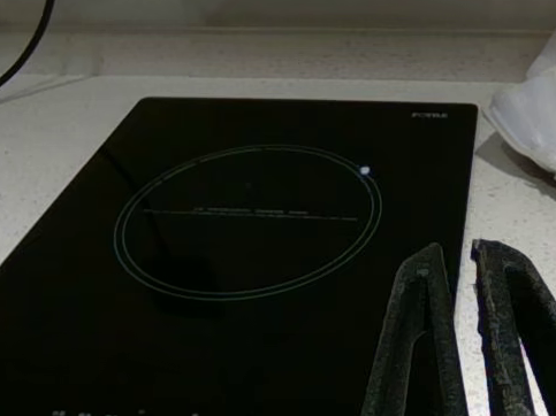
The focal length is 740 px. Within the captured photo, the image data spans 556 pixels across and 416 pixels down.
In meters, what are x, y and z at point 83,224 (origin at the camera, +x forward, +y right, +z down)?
(0.563, -0.135, 0.014)

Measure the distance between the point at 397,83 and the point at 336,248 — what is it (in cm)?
25.0

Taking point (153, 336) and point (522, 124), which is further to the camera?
point (522, 124)

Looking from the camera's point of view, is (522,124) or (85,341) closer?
(85,341)

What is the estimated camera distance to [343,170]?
573 mm

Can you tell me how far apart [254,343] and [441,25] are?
14.99 inches

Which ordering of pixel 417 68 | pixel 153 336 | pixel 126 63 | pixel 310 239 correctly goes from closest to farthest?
1. pixel 153 336
2. pixel 310 239
3. pixel 417 68
4. pixel 126 63

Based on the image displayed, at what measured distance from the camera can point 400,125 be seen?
62.1 cm

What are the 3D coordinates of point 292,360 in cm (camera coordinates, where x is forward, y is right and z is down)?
(41.7, 0.8, 8.5)

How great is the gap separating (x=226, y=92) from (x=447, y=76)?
7.94 inches

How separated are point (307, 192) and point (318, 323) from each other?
14.2 centimetres

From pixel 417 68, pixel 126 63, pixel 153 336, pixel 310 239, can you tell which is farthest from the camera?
pixel 126 63

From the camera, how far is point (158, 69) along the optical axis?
2.501 ft

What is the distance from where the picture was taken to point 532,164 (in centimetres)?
55.3

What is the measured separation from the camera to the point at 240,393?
402 millimetres

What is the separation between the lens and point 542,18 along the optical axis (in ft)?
2.13

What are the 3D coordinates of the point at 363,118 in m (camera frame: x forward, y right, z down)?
(0.635, 0.072, -0.075)

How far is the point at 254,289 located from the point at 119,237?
12.0 centimetres

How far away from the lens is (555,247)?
0.47 m

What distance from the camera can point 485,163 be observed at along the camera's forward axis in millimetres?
564

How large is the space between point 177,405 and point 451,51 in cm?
42.5

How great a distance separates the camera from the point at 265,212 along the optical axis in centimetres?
54.3

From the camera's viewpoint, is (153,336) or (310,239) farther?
(310,239)
